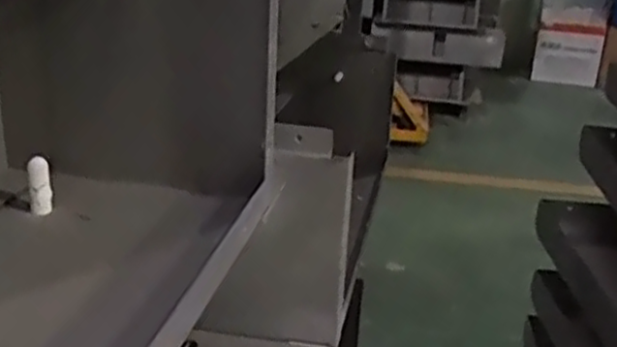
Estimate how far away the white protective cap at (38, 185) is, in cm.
30.0
